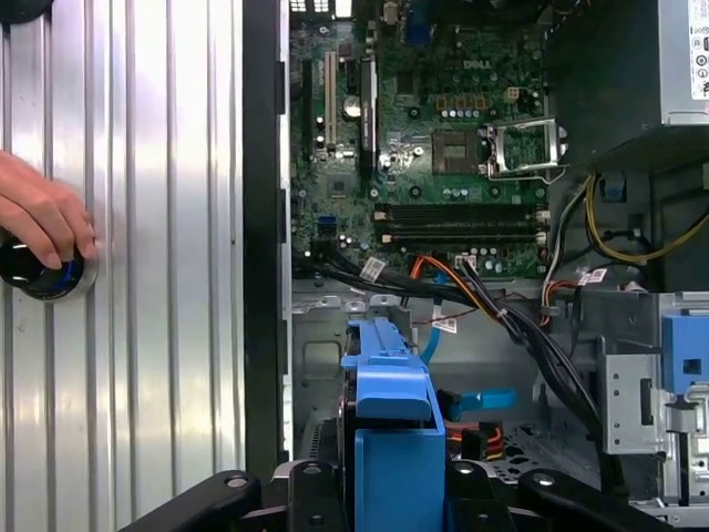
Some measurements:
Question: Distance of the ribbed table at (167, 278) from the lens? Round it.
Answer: about 17 inches

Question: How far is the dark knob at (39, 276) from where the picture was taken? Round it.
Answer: about 15 inches

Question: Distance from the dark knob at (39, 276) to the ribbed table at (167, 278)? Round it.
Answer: about 4 inches

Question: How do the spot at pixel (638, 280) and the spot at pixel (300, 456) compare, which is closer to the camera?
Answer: the spot at pixel (300, 456)

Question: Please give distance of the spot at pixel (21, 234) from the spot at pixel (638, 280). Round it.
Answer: about 21 inches

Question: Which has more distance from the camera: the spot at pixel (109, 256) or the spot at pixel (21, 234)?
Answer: the spot at pixel (109, 256)

